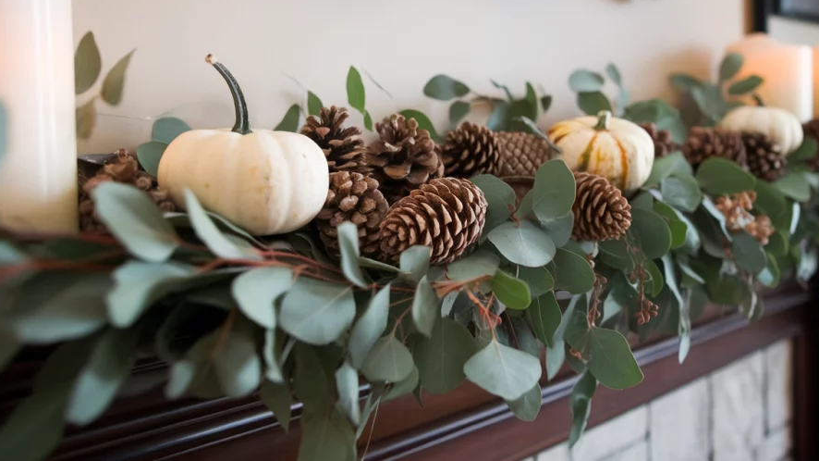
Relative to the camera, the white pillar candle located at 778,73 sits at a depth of 818 millimeters.
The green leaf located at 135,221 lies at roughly 313 millimeters from the camera.
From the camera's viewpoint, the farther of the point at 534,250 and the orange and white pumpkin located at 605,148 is the orange and white pumpkin located at 605,148.
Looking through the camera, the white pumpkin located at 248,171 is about 369 millimeters away.
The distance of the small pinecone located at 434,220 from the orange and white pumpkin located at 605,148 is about 194 millimeters.
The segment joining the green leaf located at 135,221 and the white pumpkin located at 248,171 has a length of 70 millimeters.
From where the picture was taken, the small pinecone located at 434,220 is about 390 millimeters away.
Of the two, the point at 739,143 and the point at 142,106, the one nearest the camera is the point at 142,106.
